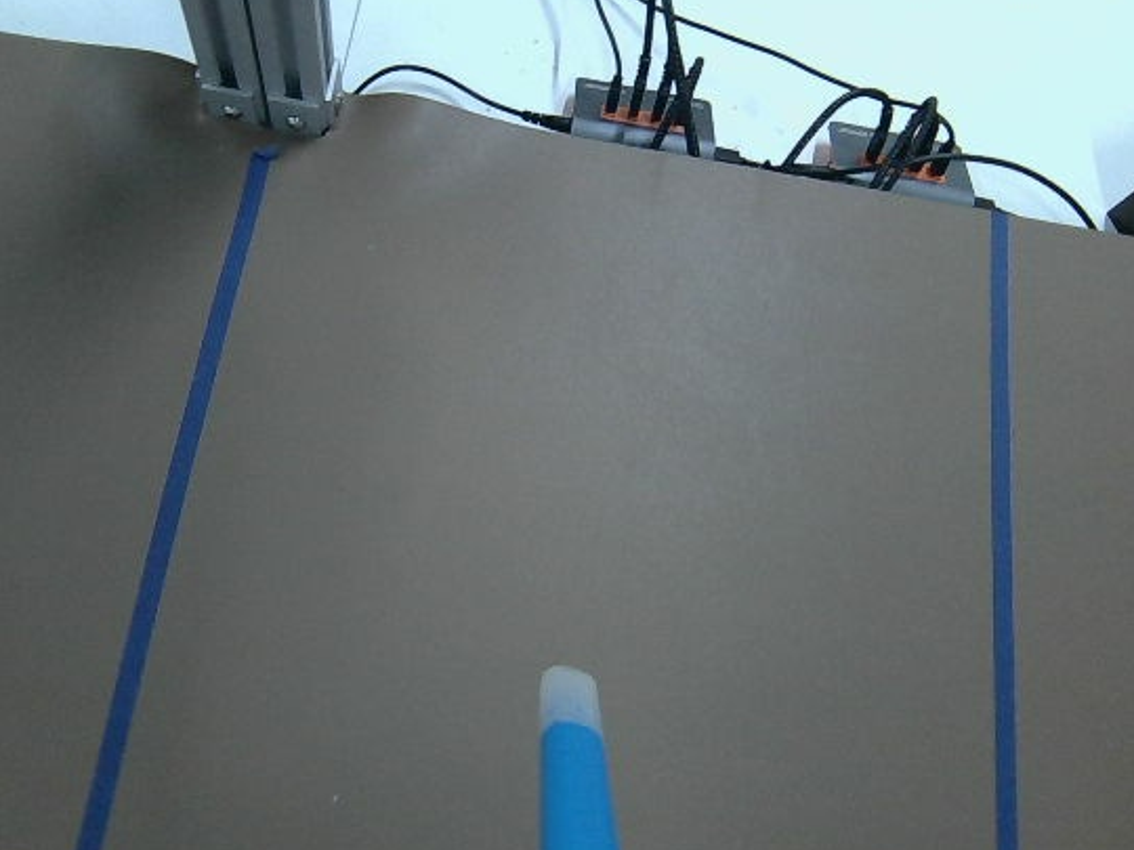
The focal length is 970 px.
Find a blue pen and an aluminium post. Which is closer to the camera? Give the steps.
Blue pen: at (574, 817), depth ≈ 17.2 cm
Aluminium post: at (261, 32), depth ≈ 45.2 cm
Comparison: 17.2 < 45.2
Closer to the camera: blue pen
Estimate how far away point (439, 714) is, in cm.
42.7
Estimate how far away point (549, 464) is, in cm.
46.9
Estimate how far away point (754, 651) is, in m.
0.450
